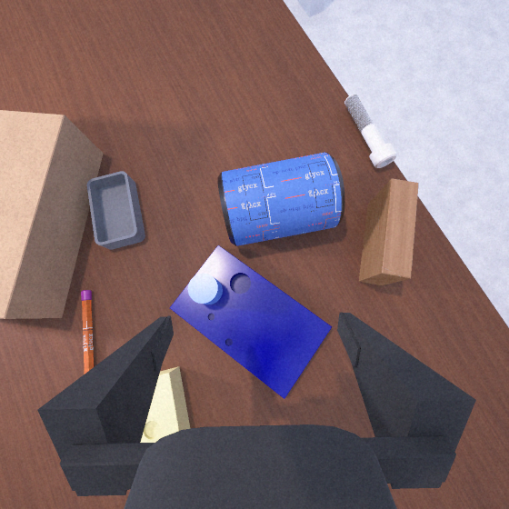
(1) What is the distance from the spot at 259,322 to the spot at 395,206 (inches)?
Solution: 6.5
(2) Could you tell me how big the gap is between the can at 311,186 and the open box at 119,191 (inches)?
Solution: 3.8
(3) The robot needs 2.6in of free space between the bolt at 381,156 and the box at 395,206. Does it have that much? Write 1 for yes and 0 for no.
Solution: 0
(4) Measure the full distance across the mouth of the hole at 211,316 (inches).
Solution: 0.3
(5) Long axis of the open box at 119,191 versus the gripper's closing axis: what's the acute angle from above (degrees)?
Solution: 76
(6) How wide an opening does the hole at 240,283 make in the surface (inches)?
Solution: 0.9
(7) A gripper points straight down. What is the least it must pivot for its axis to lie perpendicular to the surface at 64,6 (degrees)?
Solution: 0
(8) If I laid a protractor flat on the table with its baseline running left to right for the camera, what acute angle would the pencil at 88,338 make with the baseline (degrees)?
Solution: 81
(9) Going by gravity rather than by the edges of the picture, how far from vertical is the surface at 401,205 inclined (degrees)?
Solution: 90
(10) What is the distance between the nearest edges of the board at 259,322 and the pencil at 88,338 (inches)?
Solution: 3.4
